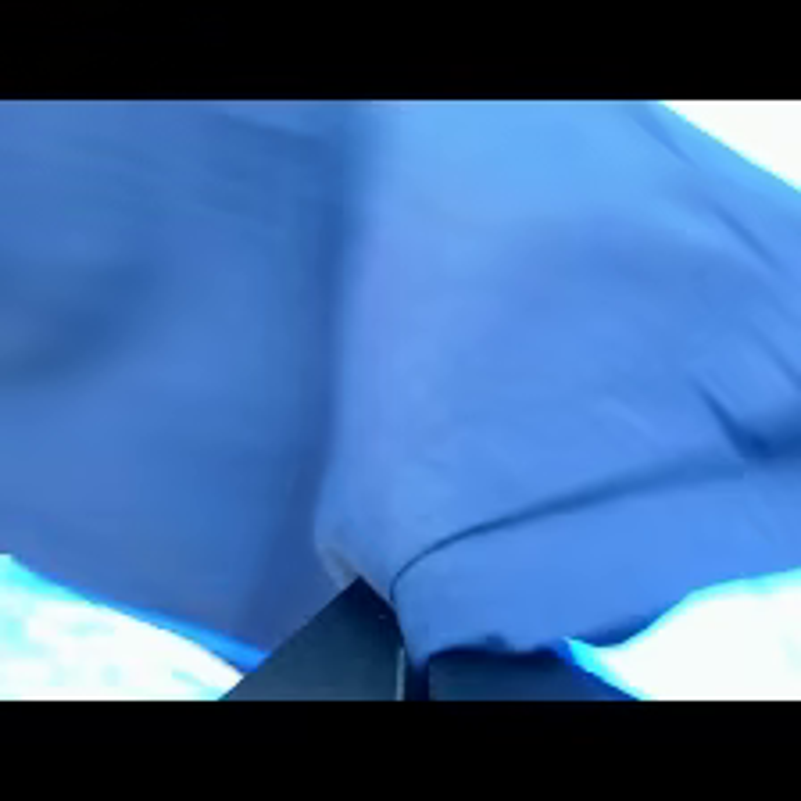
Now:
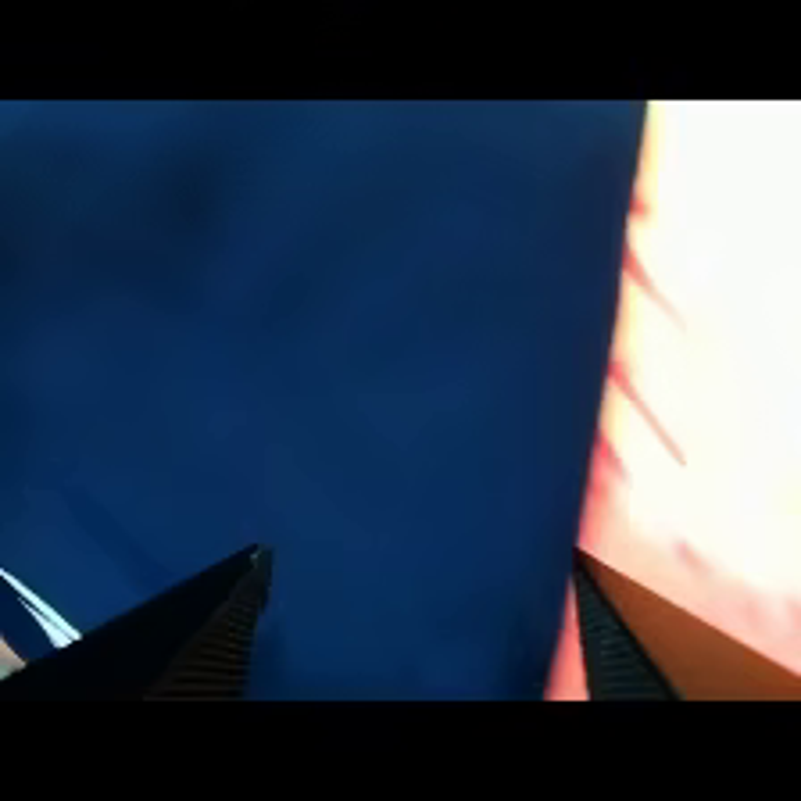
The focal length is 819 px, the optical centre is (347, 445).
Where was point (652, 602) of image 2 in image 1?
on the gripper
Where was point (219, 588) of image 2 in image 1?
on the gripper
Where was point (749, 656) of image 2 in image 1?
on the gripper
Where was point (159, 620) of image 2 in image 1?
on the gripper
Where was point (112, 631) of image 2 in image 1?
on the gripper
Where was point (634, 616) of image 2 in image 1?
on the gripper
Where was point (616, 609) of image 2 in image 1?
on the gripper
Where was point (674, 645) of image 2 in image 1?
on the gripper
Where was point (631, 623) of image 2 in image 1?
on the gripper
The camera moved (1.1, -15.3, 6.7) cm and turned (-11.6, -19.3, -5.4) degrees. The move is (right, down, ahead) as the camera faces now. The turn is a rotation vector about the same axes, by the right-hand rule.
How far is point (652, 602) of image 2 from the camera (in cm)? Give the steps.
Same point in image 1: it moves with the camera, so can't triangulate
Estimated depth ≈ 13.6 cm
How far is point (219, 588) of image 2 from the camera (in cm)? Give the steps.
Same point in image 1: it moves with the camera, so can't triangulate
Estimated depth ≈ 14.0 cm
